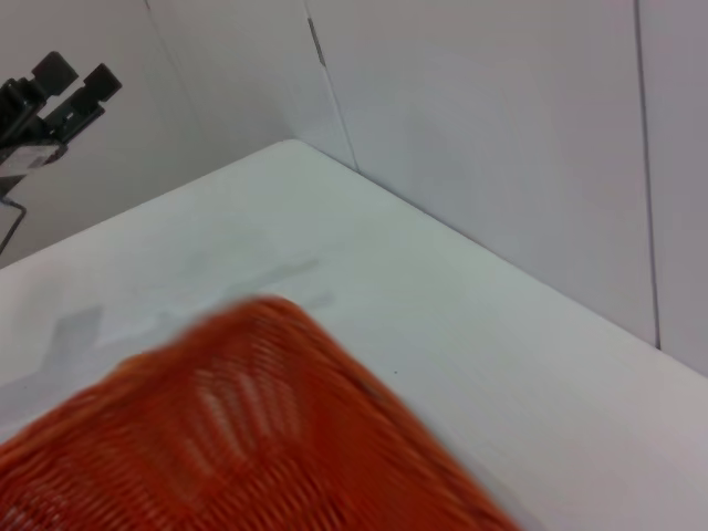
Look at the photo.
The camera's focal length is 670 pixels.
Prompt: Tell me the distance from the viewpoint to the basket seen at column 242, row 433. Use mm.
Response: 438 mm

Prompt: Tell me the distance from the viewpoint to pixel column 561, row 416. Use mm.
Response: 415 mm

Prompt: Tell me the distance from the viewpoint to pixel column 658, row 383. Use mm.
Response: 413 mm

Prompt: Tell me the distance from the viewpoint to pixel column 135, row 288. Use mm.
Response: 707 mm

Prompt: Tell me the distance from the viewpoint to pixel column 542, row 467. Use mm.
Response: 391 mm

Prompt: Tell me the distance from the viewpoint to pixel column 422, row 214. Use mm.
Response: 656 mm

